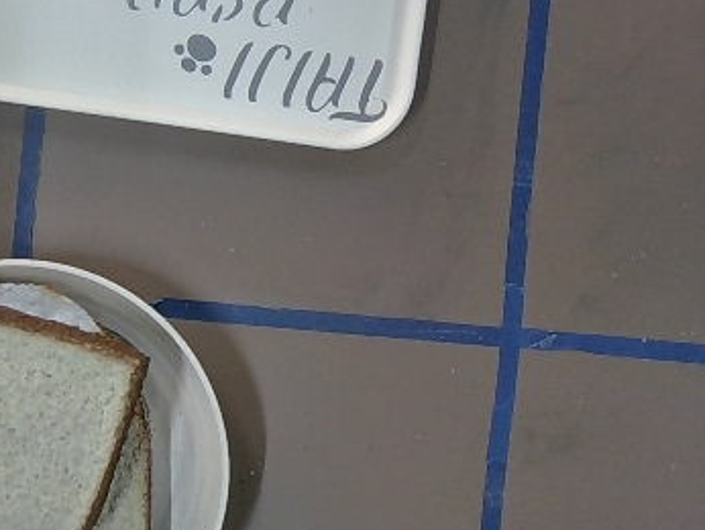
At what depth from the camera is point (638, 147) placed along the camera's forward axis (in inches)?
18.42

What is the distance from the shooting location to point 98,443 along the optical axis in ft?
1.421

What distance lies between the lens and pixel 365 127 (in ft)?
1.528

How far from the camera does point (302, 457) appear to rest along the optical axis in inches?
18.68

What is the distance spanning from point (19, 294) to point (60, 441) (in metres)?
0.073

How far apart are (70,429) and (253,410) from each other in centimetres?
8.9

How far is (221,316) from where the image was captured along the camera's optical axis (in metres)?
0.474

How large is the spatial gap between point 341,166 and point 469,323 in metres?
0.101

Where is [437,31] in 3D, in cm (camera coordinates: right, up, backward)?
(4.2, 11.6, -46.8)

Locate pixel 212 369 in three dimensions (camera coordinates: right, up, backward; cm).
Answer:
(-6.9, -5.2, -47.5)

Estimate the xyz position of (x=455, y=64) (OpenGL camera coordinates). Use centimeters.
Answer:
(5.1, 10.0, -46.9)

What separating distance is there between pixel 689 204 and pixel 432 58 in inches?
5.81

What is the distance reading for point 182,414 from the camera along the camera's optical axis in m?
0.472

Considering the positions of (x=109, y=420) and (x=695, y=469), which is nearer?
(x=109, y=420)

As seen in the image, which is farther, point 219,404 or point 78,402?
point 219,404

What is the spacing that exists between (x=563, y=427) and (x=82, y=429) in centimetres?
23.1

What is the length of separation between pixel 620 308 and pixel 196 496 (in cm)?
23.0

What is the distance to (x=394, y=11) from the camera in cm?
46.6

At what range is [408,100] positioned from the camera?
0.457m

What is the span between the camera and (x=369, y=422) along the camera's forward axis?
473mm

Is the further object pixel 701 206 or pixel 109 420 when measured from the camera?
pixel 701 206
